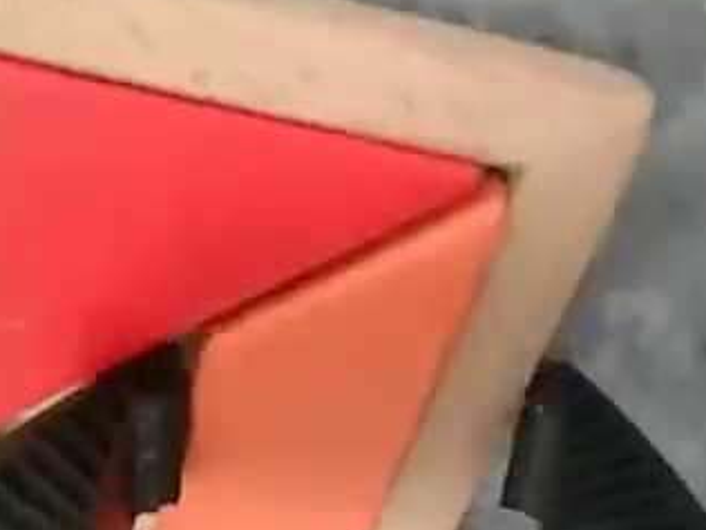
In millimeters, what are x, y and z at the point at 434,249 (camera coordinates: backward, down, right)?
(-114, -2, 9)

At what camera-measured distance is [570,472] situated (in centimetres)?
10.8

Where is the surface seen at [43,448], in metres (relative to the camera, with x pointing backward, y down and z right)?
(-0.103, 0.019, -0.032)

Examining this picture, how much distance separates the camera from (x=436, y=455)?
0.133 m

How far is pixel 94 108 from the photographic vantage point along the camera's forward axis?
10.1cm

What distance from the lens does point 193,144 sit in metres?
0.104

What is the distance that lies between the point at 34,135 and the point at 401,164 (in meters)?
0.038

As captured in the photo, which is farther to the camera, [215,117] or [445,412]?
[445,412]

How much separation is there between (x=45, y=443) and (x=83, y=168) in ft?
0.096

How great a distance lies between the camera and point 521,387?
0.418 ft

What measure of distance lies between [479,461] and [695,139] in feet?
0.158

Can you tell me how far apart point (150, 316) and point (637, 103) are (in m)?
0.058

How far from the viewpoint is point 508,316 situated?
120 mm

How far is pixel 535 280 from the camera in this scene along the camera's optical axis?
117 millimetres

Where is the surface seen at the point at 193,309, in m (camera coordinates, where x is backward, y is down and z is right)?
(-0.117, 0.005, -0.019)

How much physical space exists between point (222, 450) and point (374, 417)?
0.78 inches

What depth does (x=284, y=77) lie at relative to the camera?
0.100 meters

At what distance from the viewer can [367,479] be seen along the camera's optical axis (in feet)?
0.441
